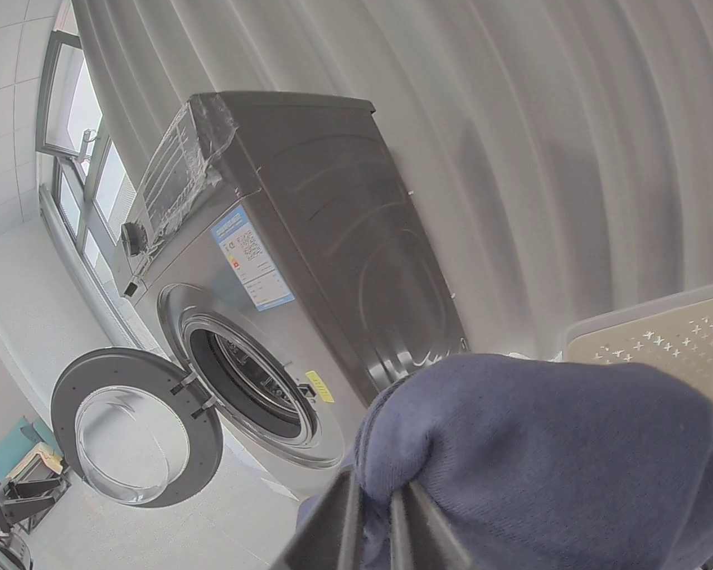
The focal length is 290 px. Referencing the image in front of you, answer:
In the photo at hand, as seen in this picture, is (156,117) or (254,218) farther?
(156,117)

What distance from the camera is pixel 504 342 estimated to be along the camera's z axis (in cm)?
86.7

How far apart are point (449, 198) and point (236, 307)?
604 mm

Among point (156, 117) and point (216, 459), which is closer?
point (216, 459)

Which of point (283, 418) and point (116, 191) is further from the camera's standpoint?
point (116, 191)

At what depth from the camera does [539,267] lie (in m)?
0.678

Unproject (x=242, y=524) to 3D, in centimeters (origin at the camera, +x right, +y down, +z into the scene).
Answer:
(-37.9, 75.5, 70.9)

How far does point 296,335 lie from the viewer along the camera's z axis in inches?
12.58

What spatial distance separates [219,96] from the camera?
10.09 inches

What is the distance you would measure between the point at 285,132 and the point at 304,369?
287mm

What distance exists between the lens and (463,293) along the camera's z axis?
2.623 ft

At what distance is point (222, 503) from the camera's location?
82.4cm

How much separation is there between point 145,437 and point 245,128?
64.4 centimetres

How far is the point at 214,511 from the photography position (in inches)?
31.39

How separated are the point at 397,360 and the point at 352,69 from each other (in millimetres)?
680

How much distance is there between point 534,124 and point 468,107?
7.10 inches

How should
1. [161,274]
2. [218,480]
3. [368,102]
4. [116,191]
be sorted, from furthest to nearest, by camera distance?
[116,191] → [218,480] → [368,102] → [161,274]

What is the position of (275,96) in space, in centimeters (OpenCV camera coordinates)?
(-10.1, -23.6, 32.4)

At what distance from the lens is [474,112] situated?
55.6cm

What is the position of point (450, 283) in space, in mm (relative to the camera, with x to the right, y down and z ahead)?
(263, -6, 787)

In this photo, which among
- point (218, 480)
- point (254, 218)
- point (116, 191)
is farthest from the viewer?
point (116, 191)

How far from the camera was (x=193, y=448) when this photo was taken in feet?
1.938

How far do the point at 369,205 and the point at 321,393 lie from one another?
28.1 cm
